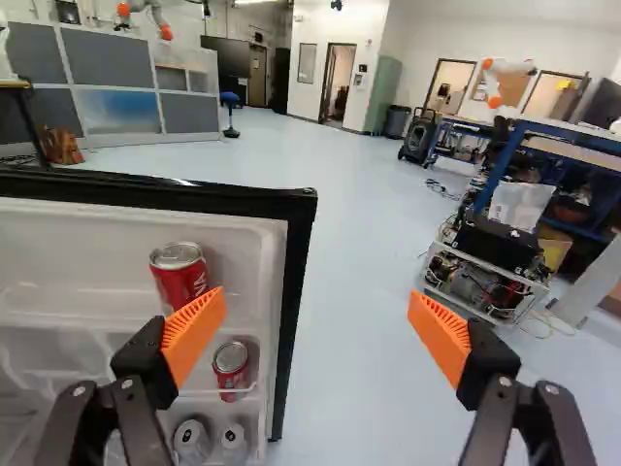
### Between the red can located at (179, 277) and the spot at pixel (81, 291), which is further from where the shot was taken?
The spot at pixel (81, 291).

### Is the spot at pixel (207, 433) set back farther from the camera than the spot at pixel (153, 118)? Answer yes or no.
No.

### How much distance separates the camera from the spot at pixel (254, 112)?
7744 mm.

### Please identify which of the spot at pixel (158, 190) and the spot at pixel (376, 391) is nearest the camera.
The spot at pixel (158, 190).

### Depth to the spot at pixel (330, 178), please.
3088 mm.

